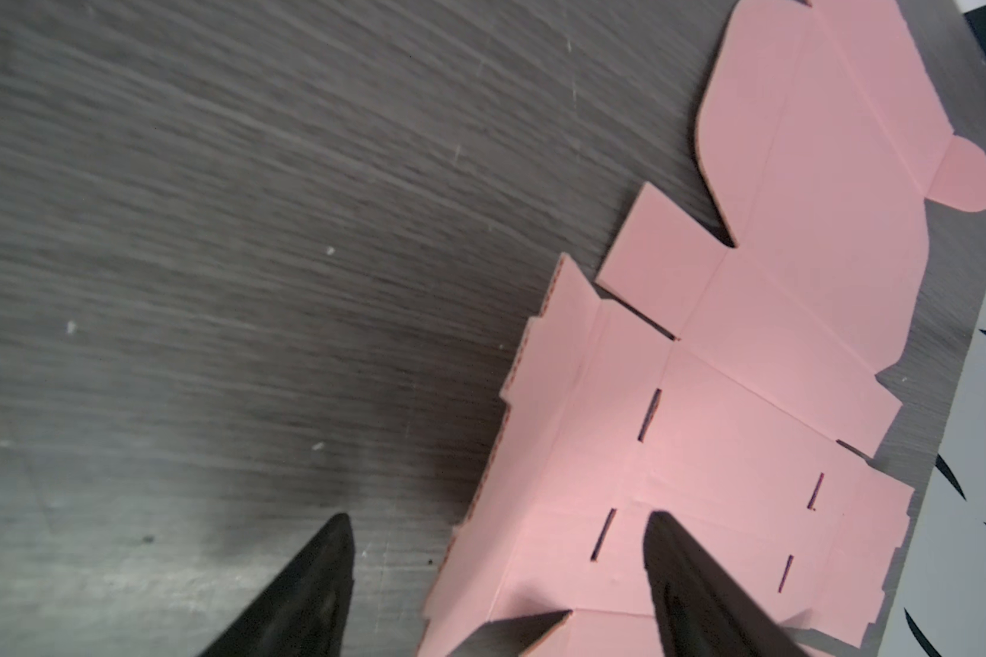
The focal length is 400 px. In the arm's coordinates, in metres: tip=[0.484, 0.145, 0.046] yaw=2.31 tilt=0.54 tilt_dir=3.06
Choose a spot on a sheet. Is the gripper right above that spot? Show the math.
Sheet: at (792, 290)
Where the gripper would land: (459, 472)
Gap right in the picture ~ 0.154 m
Gap up in the picture ~ 0.046 m
Picture right, in the arm's axes = (cos(yaw), sin(yaw)) = (cos(2.31), sin(2.31)) = (-0.674, 0.739)
Picture up, in the arm's axes = (-sin(yaw), cos(yaw)) = (-0.739, -0.674)
Move = gap right * picture right + gap up * picture up = 0.154 * (-0.674, 0.739) + 0.046 * (-0.739, -0.674) = (-0.138, 0.083) m
Goal = tip + move = (0.484, 0.145) + (-0.138, 0.083) = (0.346, 0.228) m
Length of the move = sqrt((-0.138)**2 + 0.083**2) = 0.161 m
Lined up (within 0.02 m)? 0.161 >= 0.02, so no
